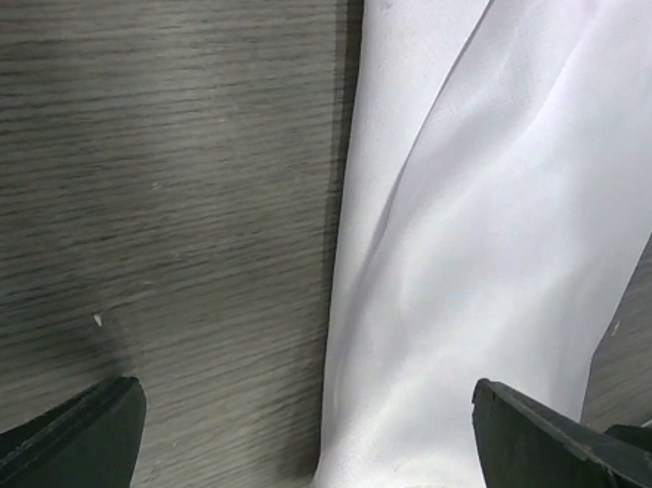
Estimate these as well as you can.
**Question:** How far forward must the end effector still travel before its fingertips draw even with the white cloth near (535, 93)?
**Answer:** Approx. 7.7 cm

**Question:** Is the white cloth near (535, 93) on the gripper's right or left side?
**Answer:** Right

